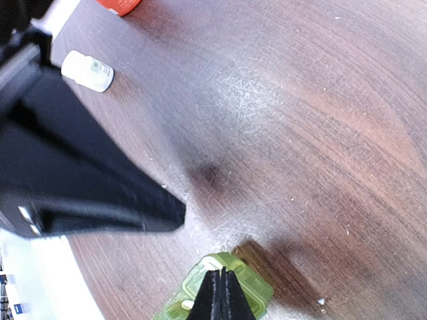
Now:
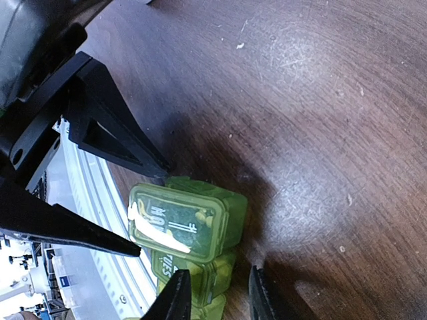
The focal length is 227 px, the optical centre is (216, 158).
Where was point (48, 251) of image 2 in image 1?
[1, 276]
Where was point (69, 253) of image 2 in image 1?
[24, 285]
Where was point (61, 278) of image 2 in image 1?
[15, 305]
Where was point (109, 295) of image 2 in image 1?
out of view
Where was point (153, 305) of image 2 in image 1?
on the gripper
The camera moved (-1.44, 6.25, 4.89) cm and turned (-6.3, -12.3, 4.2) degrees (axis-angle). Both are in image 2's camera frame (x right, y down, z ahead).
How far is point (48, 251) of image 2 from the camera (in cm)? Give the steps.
In image 1: (1, 276)
Lens distortion: too large to triangulate
Estimated depth: about 48.7 cm
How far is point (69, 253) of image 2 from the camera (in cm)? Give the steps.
In image 1: (24, 285)
Lens distortion: too large to triangulate
Estimated depth: about 34.1 cm
